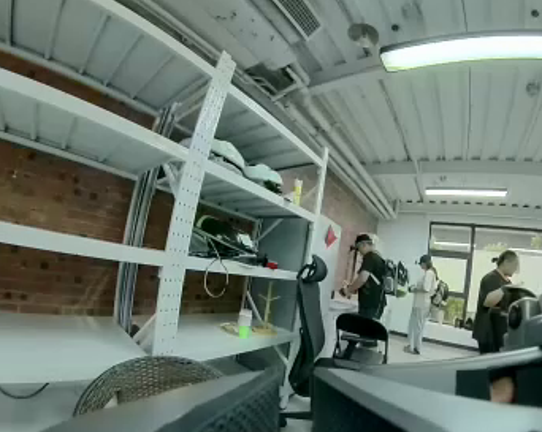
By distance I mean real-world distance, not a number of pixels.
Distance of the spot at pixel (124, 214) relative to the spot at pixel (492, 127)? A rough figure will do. 3.5 m
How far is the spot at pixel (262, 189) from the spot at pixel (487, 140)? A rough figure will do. 2.9 m
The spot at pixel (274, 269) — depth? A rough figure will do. 1.3 m
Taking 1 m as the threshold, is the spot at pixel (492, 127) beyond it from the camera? yes
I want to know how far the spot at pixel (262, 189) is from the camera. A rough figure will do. 1.3 m
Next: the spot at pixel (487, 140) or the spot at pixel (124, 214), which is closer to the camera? the spot at pixel (124, 214)
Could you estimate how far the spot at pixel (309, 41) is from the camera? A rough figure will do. 1.8 m
